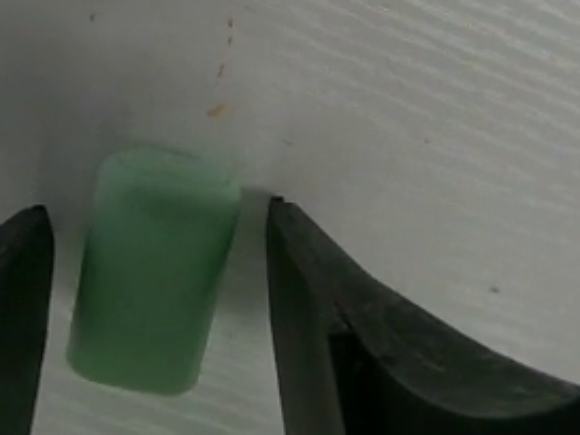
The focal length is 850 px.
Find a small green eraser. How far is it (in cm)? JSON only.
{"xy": [167, 205], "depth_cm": 13.6}
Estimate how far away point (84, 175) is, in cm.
15.1
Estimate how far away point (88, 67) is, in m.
0.145
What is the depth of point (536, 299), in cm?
15.4
